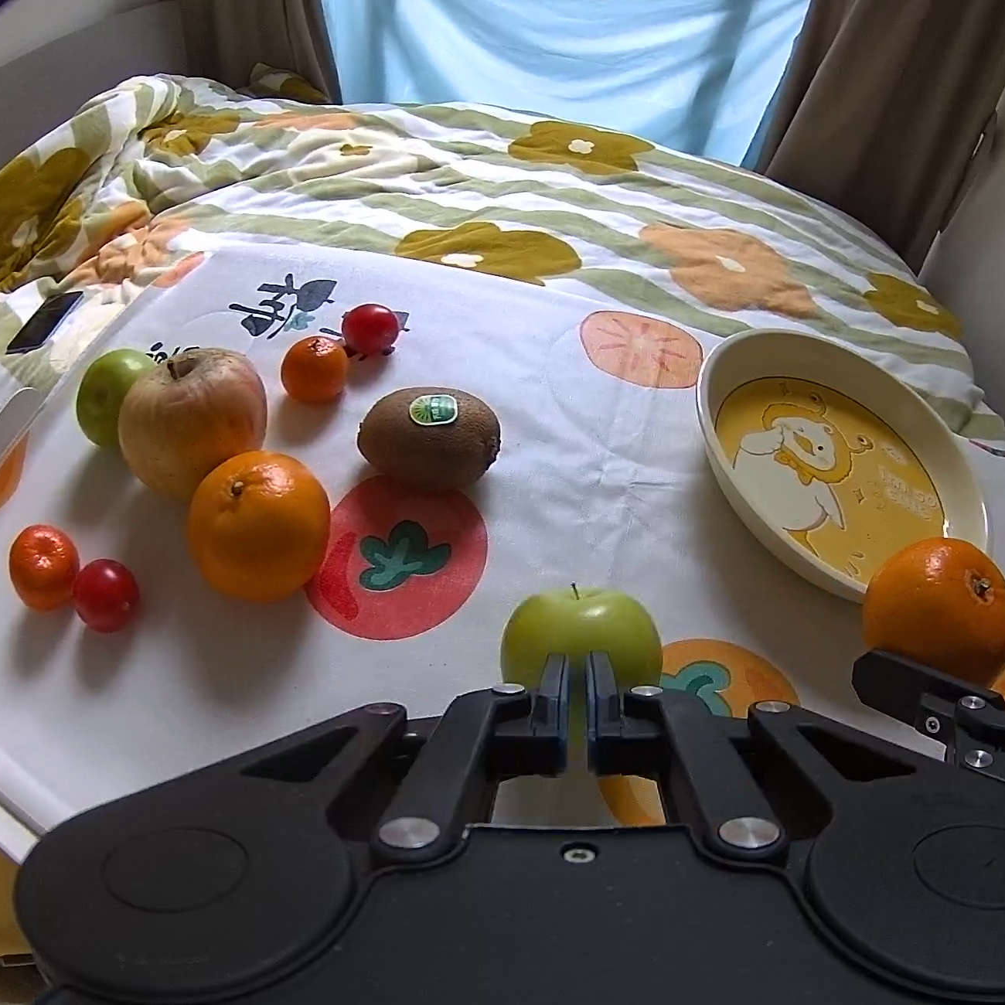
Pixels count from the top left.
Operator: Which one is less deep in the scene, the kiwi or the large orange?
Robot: large orange
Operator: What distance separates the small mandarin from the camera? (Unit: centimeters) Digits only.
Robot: 25.8
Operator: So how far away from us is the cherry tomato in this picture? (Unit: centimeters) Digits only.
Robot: 28.6
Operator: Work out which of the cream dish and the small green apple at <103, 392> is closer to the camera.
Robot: small green apple
